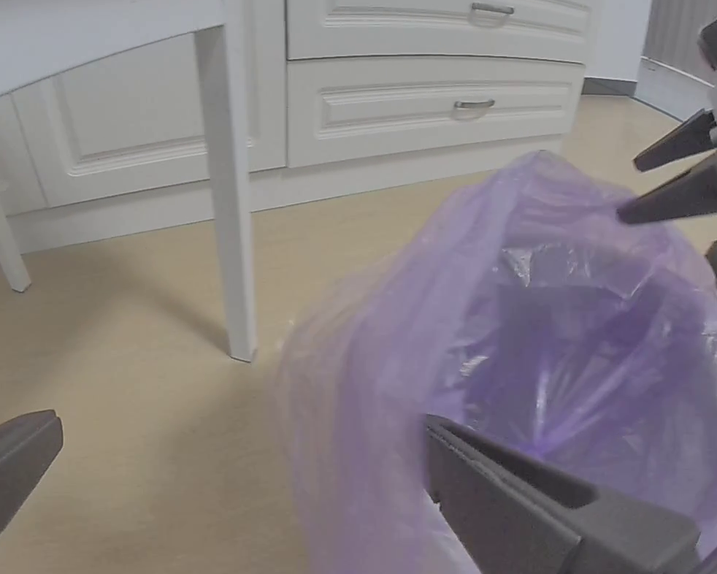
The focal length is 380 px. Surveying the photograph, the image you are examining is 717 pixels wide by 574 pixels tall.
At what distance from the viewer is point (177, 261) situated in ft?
1.722

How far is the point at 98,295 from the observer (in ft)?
1.461

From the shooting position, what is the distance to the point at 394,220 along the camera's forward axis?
684 mm

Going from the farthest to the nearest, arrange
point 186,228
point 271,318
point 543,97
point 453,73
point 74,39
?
point 543,97, point 453,73, point 186,228, point 271,318, point 74,39

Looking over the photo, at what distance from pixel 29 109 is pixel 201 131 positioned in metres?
0.256

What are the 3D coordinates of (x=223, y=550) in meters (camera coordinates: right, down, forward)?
(-0.096, 0.227, 0.276)

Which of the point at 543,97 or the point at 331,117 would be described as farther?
the point at 543,97

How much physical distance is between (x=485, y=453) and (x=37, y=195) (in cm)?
62.0

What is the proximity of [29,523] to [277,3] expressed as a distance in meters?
0.678

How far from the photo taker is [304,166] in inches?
24.69

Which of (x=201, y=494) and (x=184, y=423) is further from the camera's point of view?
(x=184, y=423)

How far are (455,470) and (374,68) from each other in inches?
24.50

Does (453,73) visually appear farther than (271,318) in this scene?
Yes

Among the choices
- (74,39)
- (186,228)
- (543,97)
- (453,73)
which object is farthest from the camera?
(543,97)

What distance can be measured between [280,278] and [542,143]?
2.574 ft

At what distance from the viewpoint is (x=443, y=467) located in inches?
3.63

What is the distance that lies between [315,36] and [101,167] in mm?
379

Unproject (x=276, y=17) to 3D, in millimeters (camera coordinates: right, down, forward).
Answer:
(-91, -372, 440)

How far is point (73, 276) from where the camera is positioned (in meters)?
0.460

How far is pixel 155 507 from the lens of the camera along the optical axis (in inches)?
11.20

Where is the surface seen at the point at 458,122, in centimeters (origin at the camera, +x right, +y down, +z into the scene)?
(21.5, -31.8, 73.8)

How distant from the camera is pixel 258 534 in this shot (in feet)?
0.963

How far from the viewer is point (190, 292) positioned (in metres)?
0.483
